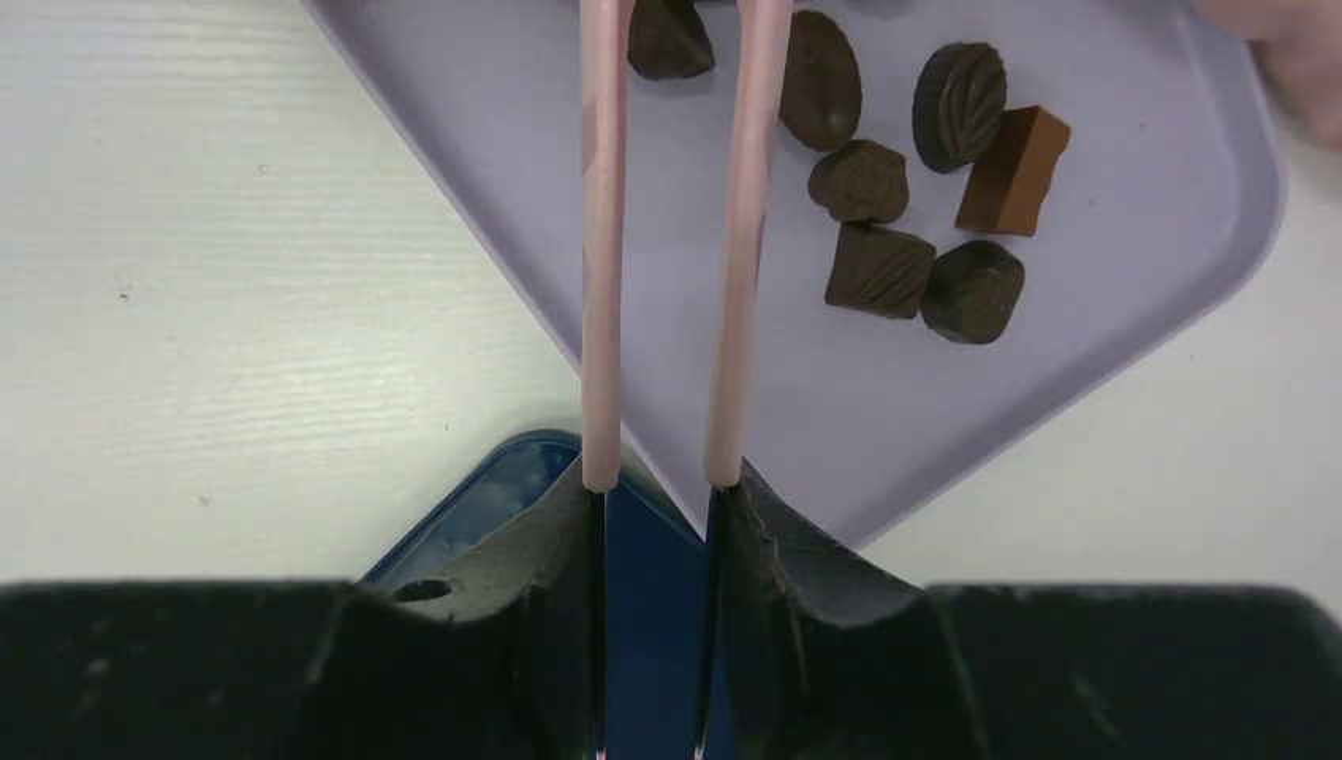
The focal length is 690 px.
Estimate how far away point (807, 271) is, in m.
0.214
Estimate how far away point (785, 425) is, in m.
0.227
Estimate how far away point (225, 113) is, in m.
0.182
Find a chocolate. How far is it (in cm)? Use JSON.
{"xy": [962, 83], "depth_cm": 19.2}
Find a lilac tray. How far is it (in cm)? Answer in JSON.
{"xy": [887, 410], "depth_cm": 23.1}
